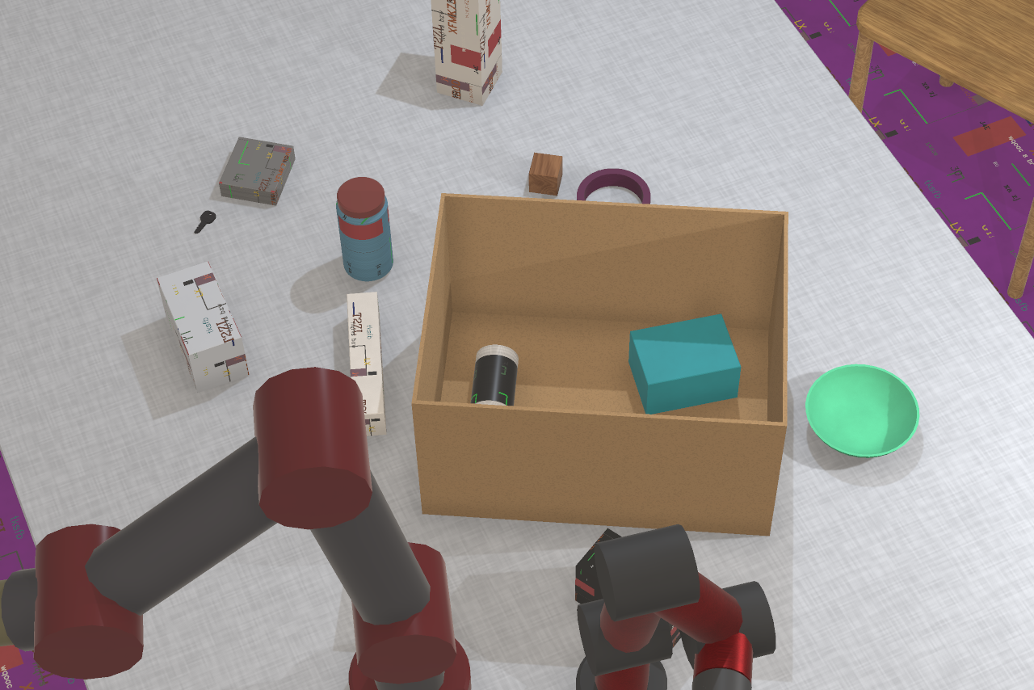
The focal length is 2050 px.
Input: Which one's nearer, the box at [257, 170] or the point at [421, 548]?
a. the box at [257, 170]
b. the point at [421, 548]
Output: b. the point at [421, 548]
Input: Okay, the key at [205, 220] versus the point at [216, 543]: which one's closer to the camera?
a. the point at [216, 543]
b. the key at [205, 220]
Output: a. the point at [216, 543]
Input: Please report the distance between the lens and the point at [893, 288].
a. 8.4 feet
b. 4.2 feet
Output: a. 8.4 feet
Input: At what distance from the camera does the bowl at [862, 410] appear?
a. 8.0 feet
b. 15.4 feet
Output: a. 8.0 feet
